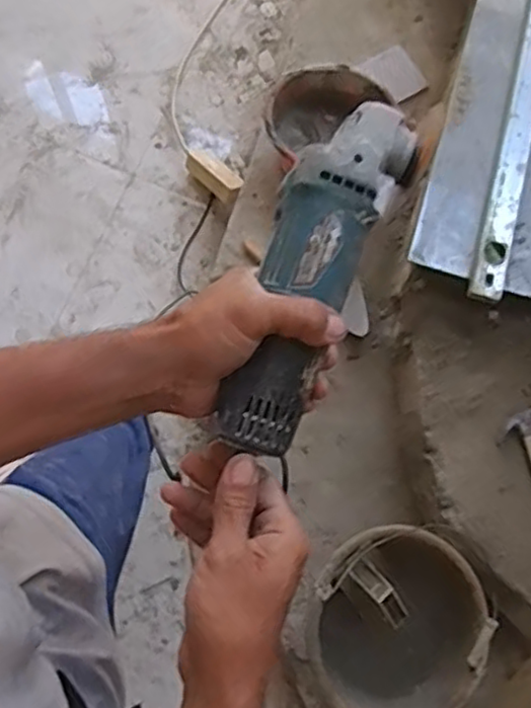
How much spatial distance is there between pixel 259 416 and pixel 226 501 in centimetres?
5.6

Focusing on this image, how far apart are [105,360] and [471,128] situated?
3.251 ft

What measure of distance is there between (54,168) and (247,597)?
1395mm

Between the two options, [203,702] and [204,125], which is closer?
[203,702]

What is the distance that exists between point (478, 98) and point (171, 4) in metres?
0.863

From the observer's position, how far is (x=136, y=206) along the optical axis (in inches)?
61.05

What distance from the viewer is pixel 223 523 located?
1.354 ft

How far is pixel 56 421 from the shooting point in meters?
0.415

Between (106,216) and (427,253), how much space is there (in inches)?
29.85

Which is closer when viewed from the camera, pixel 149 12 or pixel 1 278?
pixel 1 278

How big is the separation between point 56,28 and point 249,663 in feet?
5.490

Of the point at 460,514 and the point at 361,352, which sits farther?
the point at 361,352

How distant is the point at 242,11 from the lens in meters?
1.694

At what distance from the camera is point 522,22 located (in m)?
1.248

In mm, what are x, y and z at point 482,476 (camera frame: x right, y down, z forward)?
(351, 198, 1114)

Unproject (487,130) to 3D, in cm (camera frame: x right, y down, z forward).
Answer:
(38.3, -38.6, 118.8)

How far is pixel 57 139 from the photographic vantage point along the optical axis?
5.202ft

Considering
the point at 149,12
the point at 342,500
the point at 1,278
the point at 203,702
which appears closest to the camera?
the point at 203,702

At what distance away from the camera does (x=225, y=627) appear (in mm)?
383

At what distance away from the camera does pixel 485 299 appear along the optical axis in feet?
3.678

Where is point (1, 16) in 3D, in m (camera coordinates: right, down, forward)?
(-0.645, -0.823, 1.651)

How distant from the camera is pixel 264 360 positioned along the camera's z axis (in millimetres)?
435

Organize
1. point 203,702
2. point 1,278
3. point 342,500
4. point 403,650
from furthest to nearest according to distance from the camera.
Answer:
1. point 1,278
2. point 342,500
3. point 403,650
4. point 203,702
